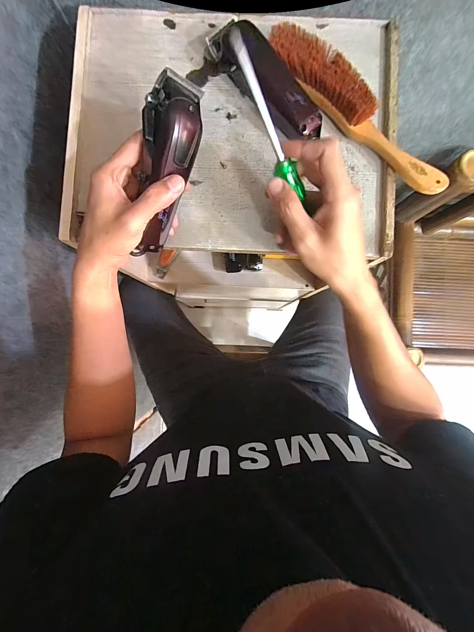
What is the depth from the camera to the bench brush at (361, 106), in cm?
32.4
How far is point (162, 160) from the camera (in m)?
0.26
